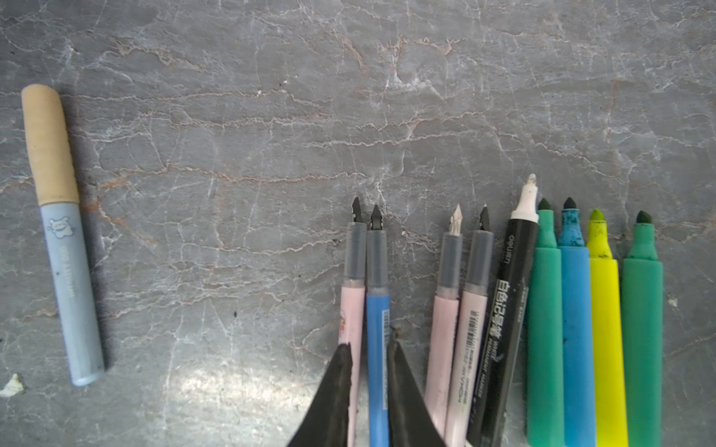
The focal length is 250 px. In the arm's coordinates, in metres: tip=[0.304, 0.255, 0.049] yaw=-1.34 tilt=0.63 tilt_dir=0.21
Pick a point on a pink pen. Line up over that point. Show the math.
Pink pen: pixel (354, 270)
Going straight down, the gripper lands at: (362, 333)
Offset right in the picture ≈ -0.004 m
Offset up in the picture ≈ 0.029 m
Picture right, in the arm's axes = (cos(yaw), sin(yaw)) = (cos(-1.34), sin(-1.34)) = (0.229, -0.973)
Picture up, in the arm's axes = (-sin(yaw), cos(yaw)) = (0.973, 0.229)
Move = offset right * picture right + offset up * picture up = -0.004 * (0.229, -0.973) + 0.029 * (0.973, 0.229) = (0.027, 0.011) m
Target = tip + move = (0.304, 0.255) + (0.027, 0.011) = (0.331, 0.266) m
Length of the move = sqrt(0.027^2 + 0.011^2) = 0.029 m
Lined up before the move (within 0.02 m)? 0.029 >= 0.02, so no
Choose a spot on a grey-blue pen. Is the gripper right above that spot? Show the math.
Grey-blue pen: pixel (80, 312)
Going straight down, the gripper lands at: (362, 333)
Offset right in the picture ≈ -0.129 m
Offset up in the picture ≈ 0.012 m
Picture right, in the arm's axes = (cos(yaw), sin(yaw)) = (cos(-1.34), sin(-1.34)) = (0.229, -0.973)
Picture up, in the arm's axes = (-sin(yaw), cos(yaw)) = (0.973, 0.229)
Move = offset right * picture right + offset up * picture up = -0.129 * (0.229, -0.973) + 0.012 * (0.973, 0.229) = (-0.018, 0.128) m
Target = tip + move = (0.304, 0.255) + (-0.018, 0.128) = (0.286, 0.383) m
Length of the move = sqrt((-0.018)^2 + 0.128^2) = 0.129 m
Lined up (within 0.02 m)? 0.129 >= 0.02, so no
